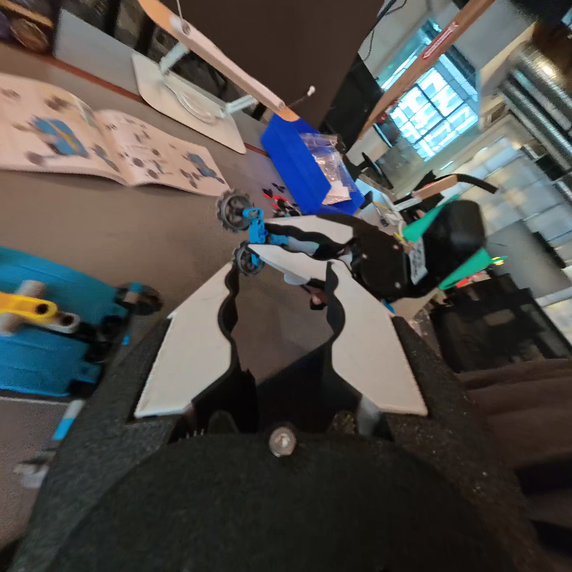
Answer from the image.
Of the two, the point at column 62, row 351 and the point at column 534, row 108, the one nearest the camera is the point at column 62, row 351.
Relative to the camera, the point at column 130, row 8 is deeper than the point at column 267, row 171 by 1.3 m.
In terms of distance to the camera, between the point at column 472, row 110 and the point at column 441, row 354 the larger belongs to the point at column 472, row 110.
Taking depth into account, the point at column 130, row 8 and the point at column 267, row 171 are 2.6 m apart.
From the lens, the point at column 370, row 195 is about 1.0 m away.
The point at column 62, row 351 and the point at column 441, row 354 sit about 1.4 m from each other.
The vector from the point at column 472, row 110 to the point at column 534, row 108 has a length of 1.0 m.
